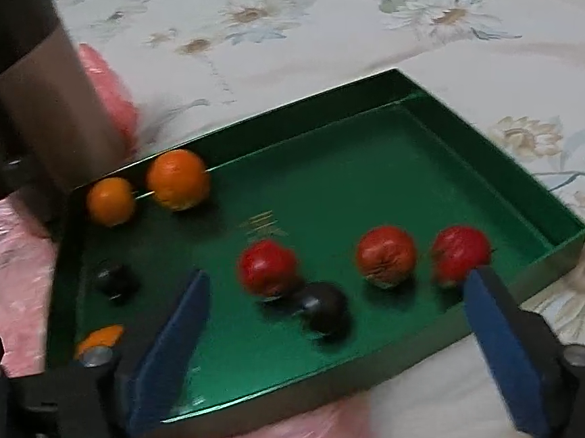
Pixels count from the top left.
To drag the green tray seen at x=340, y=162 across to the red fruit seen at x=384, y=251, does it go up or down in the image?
down
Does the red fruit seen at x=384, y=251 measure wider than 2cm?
Yes
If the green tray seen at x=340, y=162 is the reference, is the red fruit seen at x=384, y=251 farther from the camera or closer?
closer
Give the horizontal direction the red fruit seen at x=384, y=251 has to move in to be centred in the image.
left
